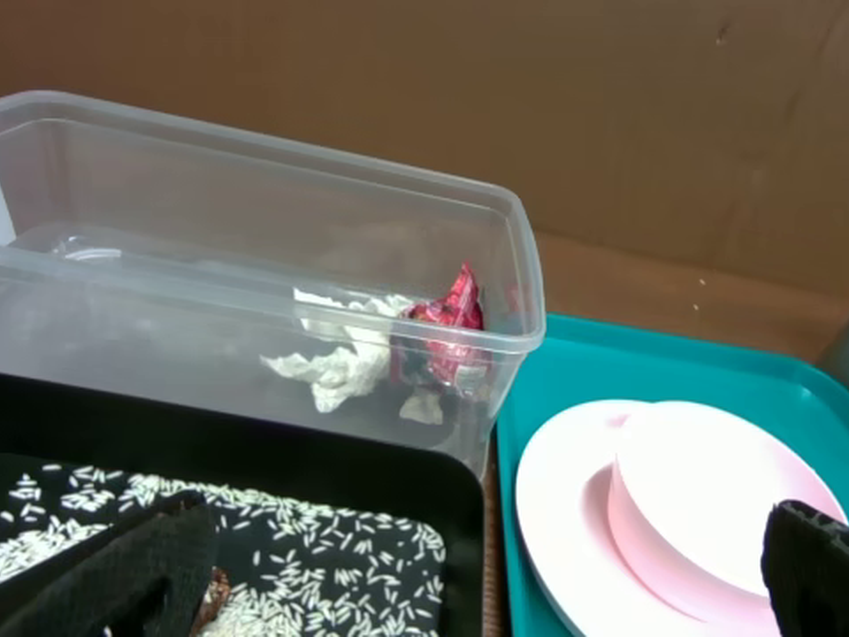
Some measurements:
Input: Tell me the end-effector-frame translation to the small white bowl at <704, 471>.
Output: 11.2 cm to the right, then 13.2 cm down, then 16.6 cm forward
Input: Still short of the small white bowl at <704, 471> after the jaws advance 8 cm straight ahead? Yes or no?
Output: yes
